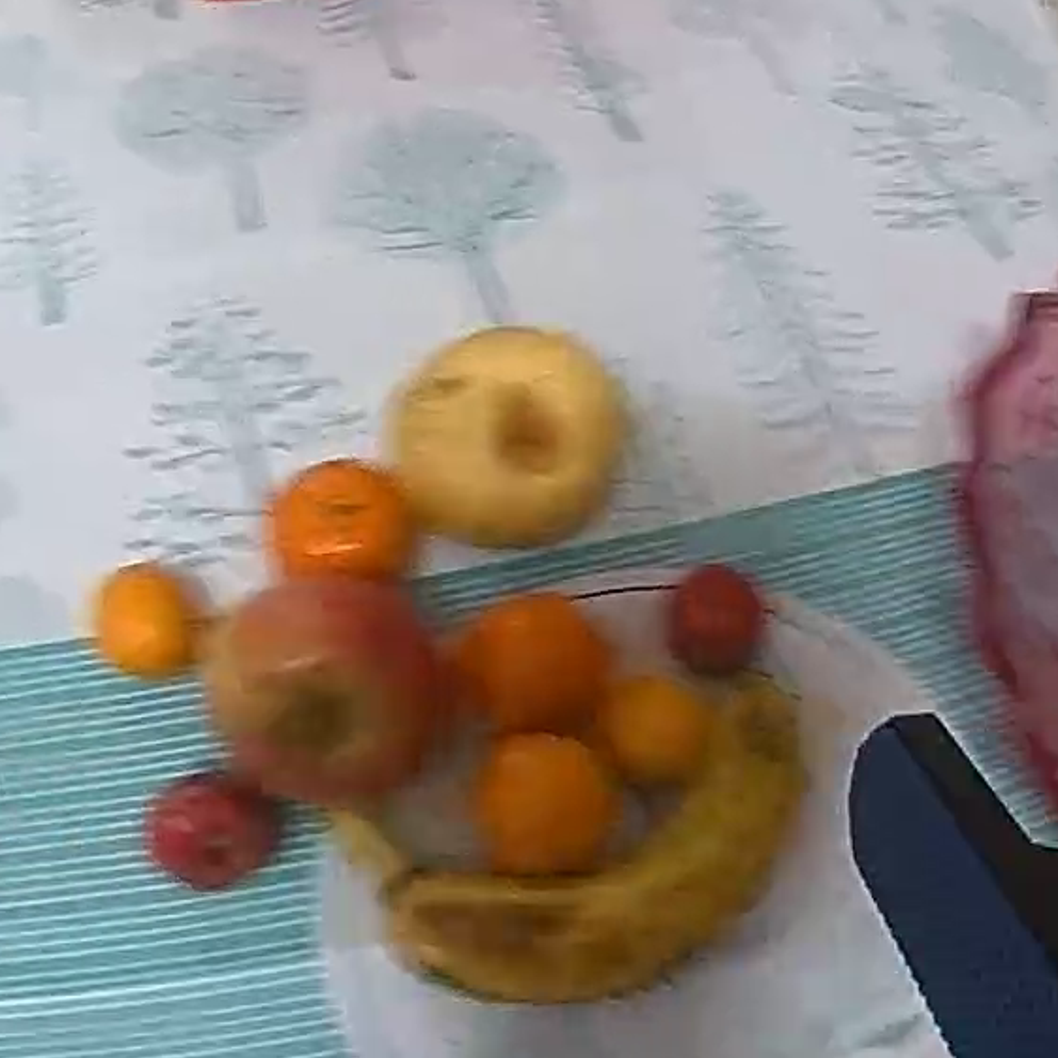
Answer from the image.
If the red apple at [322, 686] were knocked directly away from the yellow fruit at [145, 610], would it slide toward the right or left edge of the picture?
Right.
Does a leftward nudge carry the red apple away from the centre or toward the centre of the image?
Away from the centre.
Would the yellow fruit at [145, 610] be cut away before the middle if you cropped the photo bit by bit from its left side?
Yes.
